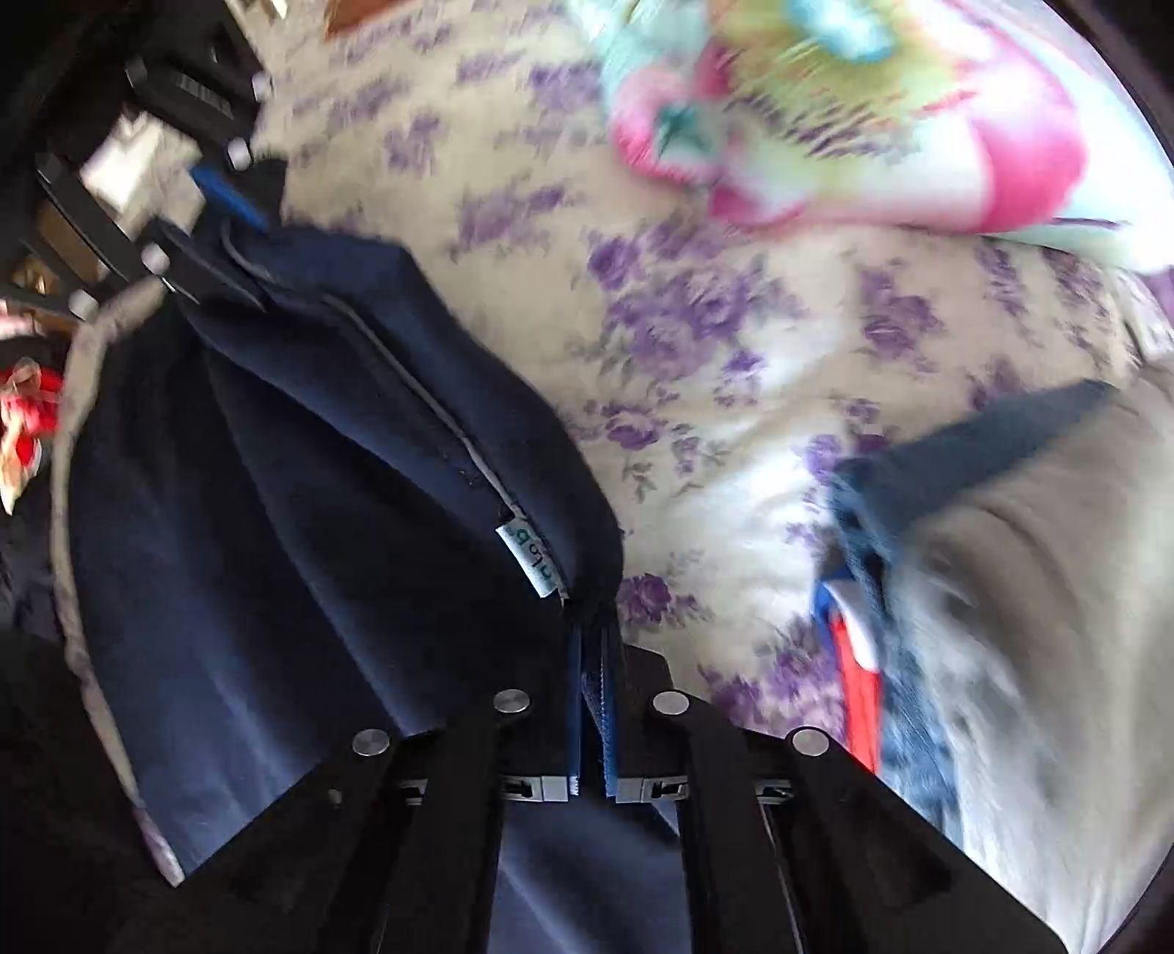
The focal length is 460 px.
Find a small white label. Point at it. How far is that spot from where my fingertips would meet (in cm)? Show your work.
Where the fingertips would meet: pixel (591, 625), depth ~ 12.9 cm
Small white label: pixel (523, 541), depth ~ 11.7 cm
Forward = object depth - fingertip depth = 11.7 - 12.9 = -1.2 cm
Right of the fingertips ~ -1.8 cm
Down from the fingertips ~ -2.6 cm
Straight-line distance = sqrt(forward**2 + right**2 + down**2) = sqrt((-1.2)**2 + (-1.8)**2 + (-2.6)**2) = 3.4 cm
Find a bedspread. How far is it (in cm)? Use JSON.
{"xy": [711, 365], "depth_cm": 13.9}
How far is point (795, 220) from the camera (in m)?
0.13
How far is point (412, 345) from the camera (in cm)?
12.6
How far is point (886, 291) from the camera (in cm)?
13.5
